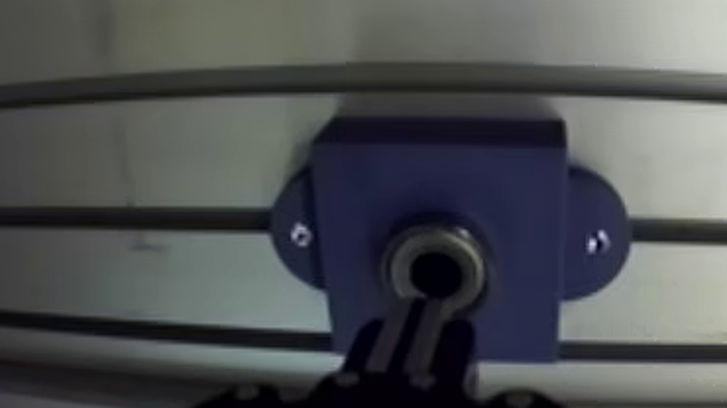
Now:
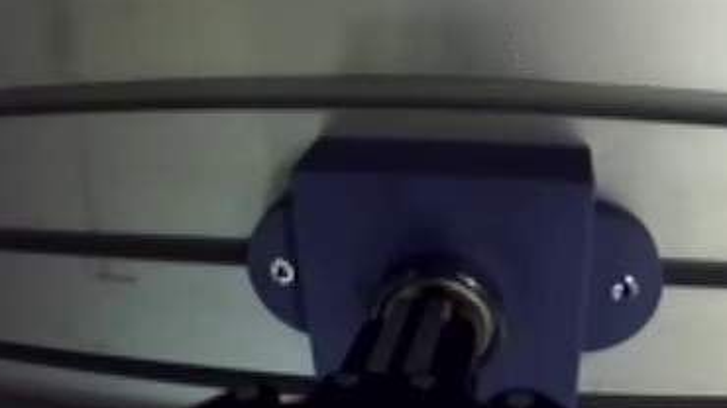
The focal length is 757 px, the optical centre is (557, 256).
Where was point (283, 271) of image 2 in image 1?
[303, 236]
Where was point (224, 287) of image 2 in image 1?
[250, 252]
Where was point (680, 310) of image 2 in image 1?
[648, 264]
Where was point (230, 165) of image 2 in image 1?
[256, 144]
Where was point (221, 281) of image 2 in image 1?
[246, 247]
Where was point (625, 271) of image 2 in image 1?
[598, 227]
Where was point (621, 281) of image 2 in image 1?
[595, 236]
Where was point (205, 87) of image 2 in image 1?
[233, 76]
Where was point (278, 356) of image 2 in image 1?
[298, 313]
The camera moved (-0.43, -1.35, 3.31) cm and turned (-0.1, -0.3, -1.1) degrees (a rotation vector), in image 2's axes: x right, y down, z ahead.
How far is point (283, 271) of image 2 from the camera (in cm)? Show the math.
Match in image 1: (303, 236)
Lens distortion: too large to triangulate
Depth by eye ≈ 20.8 cm
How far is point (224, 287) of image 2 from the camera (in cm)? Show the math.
Match in image 1: (250, 252)
Lens distortion: too large to triangulate
Depth by eye ≈ 22.0 cm
